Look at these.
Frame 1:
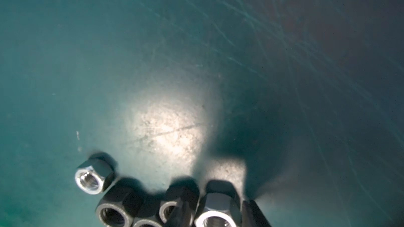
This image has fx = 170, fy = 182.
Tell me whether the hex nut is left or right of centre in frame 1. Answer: left
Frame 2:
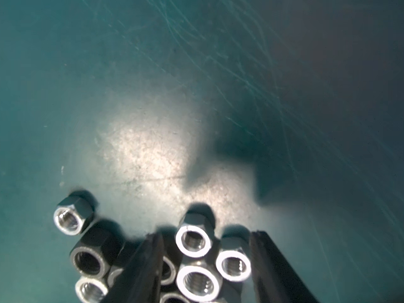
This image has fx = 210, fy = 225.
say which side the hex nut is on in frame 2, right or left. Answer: left
